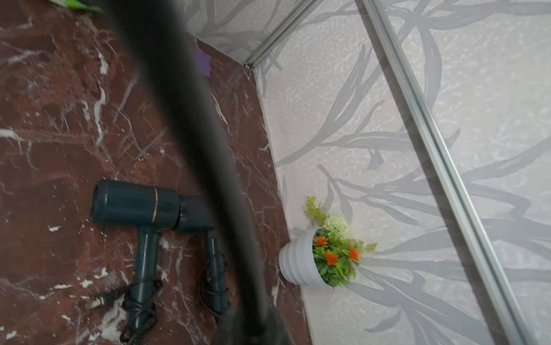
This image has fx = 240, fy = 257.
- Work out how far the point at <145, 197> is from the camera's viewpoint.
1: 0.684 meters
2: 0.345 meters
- 2
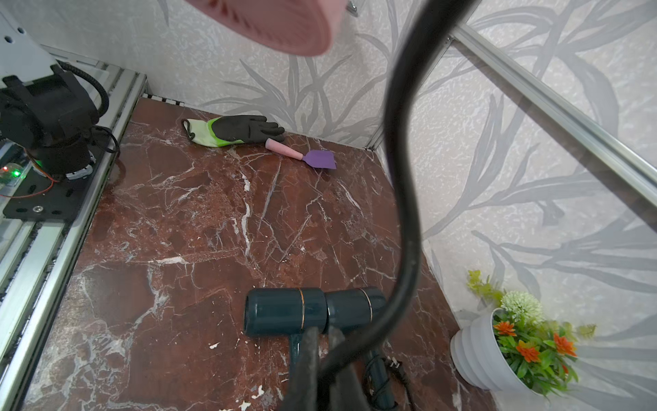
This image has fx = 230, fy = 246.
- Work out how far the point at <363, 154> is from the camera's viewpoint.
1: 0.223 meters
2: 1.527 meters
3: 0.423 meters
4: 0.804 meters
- 4
